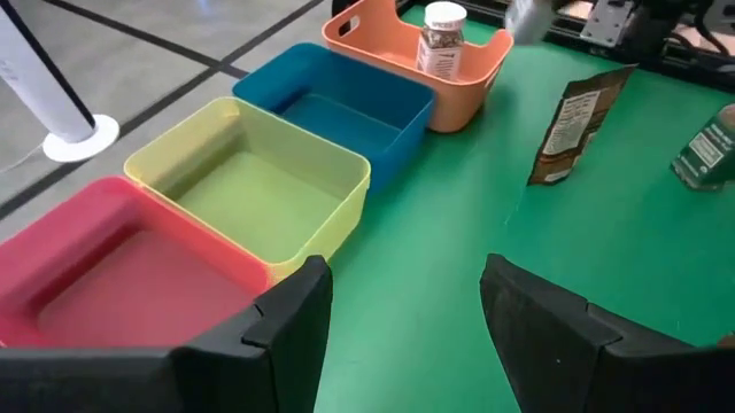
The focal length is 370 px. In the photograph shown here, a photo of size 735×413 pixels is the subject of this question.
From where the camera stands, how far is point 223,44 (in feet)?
6.91

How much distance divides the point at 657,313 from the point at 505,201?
6.22 inches

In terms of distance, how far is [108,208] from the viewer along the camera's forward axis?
1.036ft

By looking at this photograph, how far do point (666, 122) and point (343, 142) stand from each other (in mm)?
406

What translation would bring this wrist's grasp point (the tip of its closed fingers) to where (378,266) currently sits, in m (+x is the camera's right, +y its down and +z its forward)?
(-0.003, 0.032, 0.223)

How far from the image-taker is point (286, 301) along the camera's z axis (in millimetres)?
74

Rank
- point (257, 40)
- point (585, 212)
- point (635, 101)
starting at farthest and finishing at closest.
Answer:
1. point (257, 40)
2. point (635, 101)
3. point (585, 212)

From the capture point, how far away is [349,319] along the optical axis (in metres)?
0.30

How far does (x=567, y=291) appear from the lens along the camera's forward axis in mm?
79

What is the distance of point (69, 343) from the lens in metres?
0.28

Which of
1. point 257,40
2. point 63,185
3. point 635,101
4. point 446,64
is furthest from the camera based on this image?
point 257,40

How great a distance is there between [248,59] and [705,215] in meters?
2.10

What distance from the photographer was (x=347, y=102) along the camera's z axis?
0.46 m

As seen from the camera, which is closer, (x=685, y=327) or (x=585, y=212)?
(x=685, y=327)

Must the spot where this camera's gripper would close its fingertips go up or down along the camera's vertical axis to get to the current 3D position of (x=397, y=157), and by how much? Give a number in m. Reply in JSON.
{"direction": "up", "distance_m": 0.072}

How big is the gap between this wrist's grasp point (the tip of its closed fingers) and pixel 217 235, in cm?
20.1

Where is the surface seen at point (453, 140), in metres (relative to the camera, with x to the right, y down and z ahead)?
(0.096, -0.081, 0.435)

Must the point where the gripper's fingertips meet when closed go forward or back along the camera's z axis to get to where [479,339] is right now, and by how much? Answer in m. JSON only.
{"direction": "forward", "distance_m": 0.184}

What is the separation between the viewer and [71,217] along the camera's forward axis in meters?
0.29

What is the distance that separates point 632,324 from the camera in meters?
0.07

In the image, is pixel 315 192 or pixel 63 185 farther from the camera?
pixel 63 185

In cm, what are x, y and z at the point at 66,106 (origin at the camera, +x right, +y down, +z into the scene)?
(-121.8, -41.5, 146.9)

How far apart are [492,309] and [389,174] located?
293 mm

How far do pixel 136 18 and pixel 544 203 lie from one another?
2760 mm

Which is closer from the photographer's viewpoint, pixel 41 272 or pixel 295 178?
pixel 41 272

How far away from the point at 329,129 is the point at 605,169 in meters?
0.32

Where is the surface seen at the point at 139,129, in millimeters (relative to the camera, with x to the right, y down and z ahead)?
(-1044, -365, 1664)
